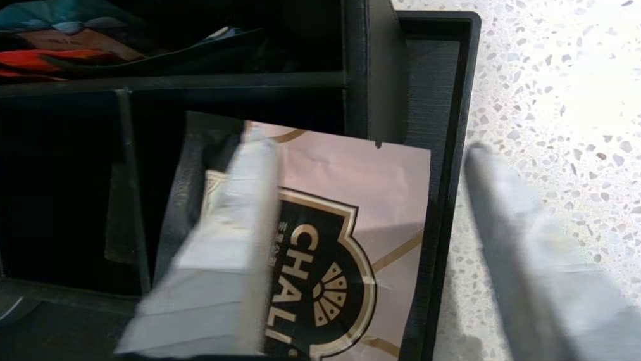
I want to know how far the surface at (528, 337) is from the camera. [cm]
7.5 centimetres
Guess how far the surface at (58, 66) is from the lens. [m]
0.151 metres
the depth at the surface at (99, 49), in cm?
15.1 centimetres
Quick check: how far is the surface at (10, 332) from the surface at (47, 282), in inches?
4.5 inches
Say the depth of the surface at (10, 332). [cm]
24.9 centimetres
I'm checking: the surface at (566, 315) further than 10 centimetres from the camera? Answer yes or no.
no
